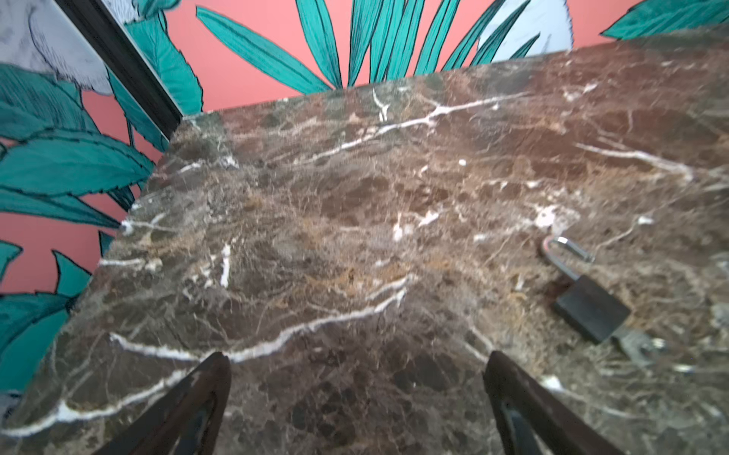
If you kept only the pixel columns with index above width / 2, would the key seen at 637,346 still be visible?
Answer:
yes
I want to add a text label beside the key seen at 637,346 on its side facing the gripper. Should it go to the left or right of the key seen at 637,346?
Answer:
left
